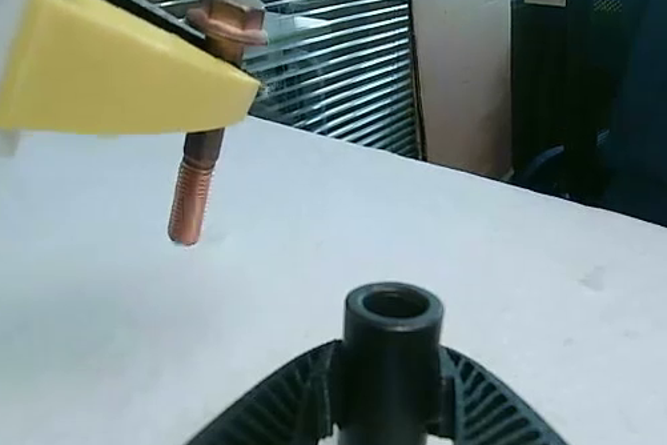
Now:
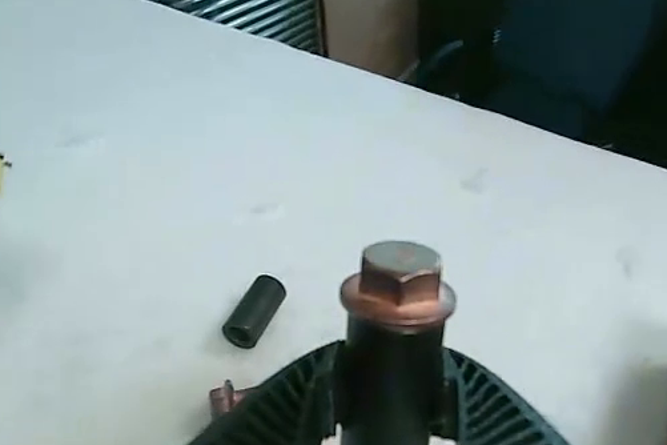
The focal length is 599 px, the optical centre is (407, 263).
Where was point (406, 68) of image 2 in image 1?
[506, 173]
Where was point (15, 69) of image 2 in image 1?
[150, 182]
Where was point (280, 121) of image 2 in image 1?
[388, 223]
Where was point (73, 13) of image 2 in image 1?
hidden
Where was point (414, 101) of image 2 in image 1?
[521, 201]
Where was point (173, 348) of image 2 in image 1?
hidden
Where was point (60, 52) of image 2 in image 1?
hidden
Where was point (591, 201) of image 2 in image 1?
out of view
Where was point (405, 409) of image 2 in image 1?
on the gripper
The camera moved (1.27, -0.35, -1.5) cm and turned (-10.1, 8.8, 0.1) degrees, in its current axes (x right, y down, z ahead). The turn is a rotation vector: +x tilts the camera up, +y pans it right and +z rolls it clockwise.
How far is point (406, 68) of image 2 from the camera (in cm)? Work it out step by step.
Match in image 1: (506, 173)
Lens distortion: small
Corrected for the turn = (506, 173) rotated by (10.1, -8.8, -0.1) degrees = (415, 63)
Parallax in x = 415 - 406 = 9 px, too small to triangulate
Depth ≈ 181.0 cm
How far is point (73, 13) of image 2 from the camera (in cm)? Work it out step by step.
Match in image 1: hidden, so can't triangulate
Depth ≈ 56.8 cm
